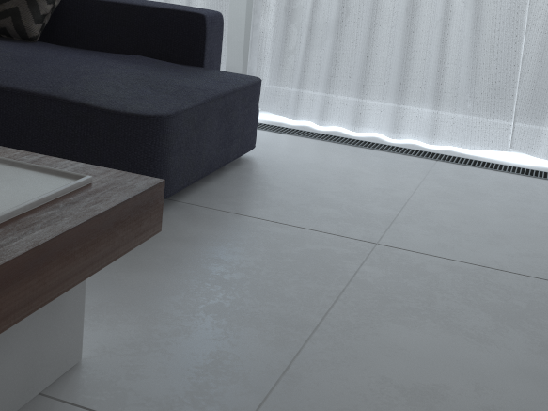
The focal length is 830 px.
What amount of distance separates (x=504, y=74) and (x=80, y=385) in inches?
92.3

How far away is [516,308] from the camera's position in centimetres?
200

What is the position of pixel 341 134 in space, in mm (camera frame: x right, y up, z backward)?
(289, 300, -3542)

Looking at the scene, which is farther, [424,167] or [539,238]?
[424,167]

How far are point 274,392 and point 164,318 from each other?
13.3 inches

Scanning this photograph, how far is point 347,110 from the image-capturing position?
3.58 meters

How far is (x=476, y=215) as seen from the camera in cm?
265

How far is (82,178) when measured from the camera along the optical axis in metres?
1.46

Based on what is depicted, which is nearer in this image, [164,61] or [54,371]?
[54,371]

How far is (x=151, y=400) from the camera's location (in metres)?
1.49

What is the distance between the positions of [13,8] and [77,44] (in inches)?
11.3

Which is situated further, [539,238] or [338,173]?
[338,173]

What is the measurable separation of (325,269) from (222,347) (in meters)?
0.50

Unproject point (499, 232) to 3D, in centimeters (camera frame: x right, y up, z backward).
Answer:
(67, -8, -251)

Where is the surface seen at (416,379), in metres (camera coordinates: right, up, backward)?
(0.27, -0.32, -1.65)

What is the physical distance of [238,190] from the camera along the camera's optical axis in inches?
105

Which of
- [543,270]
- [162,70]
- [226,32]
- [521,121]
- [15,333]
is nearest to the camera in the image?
[15,333]

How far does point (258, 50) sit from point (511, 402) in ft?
7.62

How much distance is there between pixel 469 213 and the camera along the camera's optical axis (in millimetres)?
2660

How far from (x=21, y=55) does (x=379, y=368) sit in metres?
1.69

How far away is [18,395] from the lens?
1.41 m

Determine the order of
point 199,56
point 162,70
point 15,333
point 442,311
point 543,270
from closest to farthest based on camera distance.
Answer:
point 15,333
point 442,311
point 543,270
point 162,70
point 199,56

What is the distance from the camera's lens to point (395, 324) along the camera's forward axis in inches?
73.4
